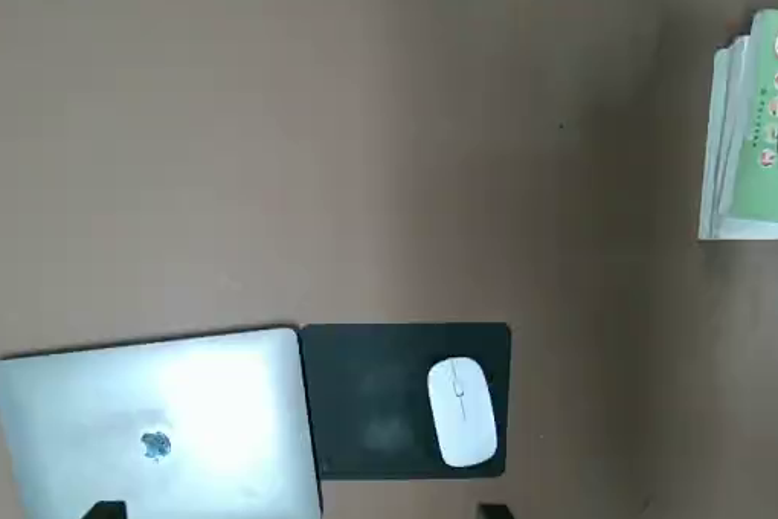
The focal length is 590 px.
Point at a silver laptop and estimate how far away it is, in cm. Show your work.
Pixel: (188, 429)
Edges: (13, 459), (308, 425)
Apparent size = √((308 - 13)² + (459 - 425)²) = 297 px
Actual size ≈ 30.2 cm
Depth = focal length · actual size / apparent size = 590 · 30.2 / 297 = 60.0 cm
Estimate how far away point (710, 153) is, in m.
0.55
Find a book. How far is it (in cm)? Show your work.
Pixel: (760, 193)
Edges: (761, 12), (761, 238)
Apparent size = 238 - 12 = 226 px
Actual size ≈ 19.1 cm
Depth = focal length · actual size / apparent size = 590 · 19.1 / 226 = 49.9 cm
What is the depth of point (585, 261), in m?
0.57
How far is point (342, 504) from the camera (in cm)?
61.8
